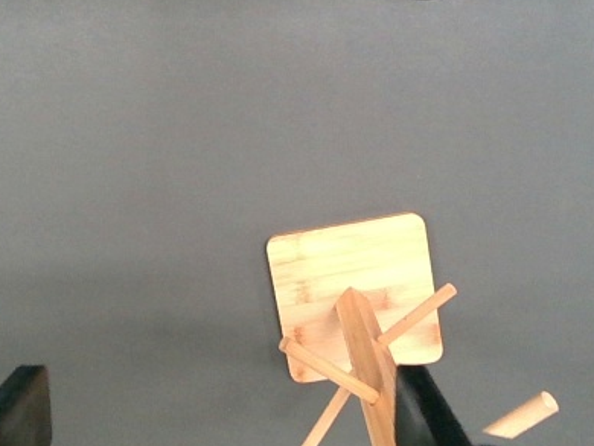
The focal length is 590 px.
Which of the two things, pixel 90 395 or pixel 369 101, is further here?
pixel 90 395

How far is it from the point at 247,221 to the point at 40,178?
0.720ft

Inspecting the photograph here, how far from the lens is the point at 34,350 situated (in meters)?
0.631

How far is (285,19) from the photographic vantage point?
56.7 centimetres

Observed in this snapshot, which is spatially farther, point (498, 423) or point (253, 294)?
point (253, 294)

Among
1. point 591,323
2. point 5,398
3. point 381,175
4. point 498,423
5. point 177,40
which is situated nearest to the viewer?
point 5,398

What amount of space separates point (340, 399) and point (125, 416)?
0.283 metres

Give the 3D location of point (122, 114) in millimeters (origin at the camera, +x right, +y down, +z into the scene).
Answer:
(-177, -110, 580)

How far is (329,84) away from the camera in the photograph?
58.4cm

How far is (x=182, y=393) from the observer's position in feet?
2.130

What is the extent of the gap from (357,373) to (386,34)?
32.3cm

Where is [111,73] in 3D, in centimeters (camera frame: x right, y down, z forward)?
(-18.6, -15.0, 57.0)

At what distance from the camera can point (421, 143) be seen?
60.2cm

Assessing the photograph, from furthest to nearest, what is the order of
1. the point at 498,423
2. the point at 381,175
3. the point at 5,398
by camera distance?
1. the point at 381,175
2. the point at 498,423
3. the point at 5,398

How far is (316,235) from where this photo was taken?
605 mm

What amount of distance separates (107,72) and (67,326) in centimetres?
27.5

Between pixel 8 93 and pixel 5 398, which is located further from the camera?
pixel 8 93

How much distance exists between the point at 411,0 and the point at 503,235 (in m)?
0.256

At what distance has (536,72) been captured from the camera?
0.591 m

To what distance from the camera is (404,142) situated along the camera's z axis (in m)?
0.601

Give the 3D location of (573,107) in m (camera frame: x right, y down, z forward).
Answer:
(0.275, -0.116, 0.601)

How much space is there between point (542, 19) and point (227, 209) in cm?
36.4

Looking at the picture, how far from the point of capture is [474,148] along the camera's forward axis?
60.5 centimetres
